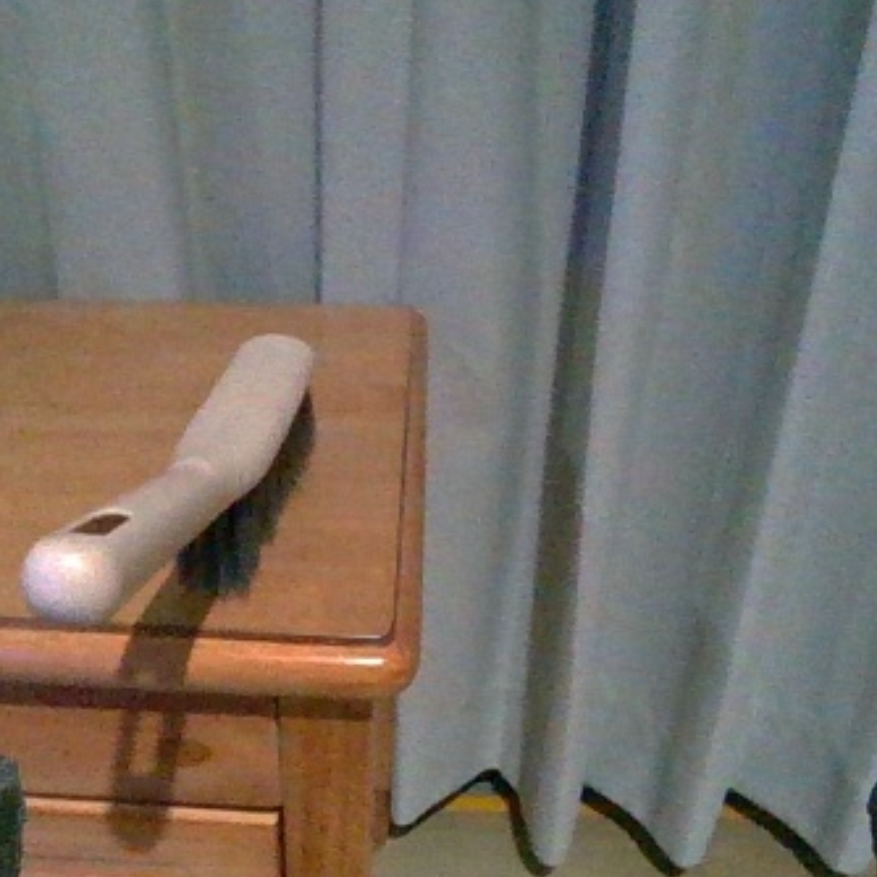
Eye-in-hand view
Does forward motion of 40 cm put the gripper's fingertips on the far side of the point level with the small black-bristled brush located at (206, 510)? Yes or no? Yes
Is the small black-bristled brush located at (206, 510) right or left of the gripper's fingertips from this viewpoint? left
